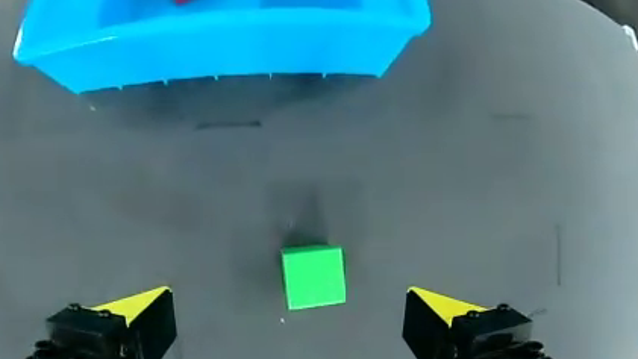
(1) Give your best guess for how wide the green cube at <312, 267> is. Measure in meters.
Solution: Approximately 0.029 meters
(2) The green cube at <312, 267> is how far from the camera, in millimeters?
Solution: Approximately 151 millimeters
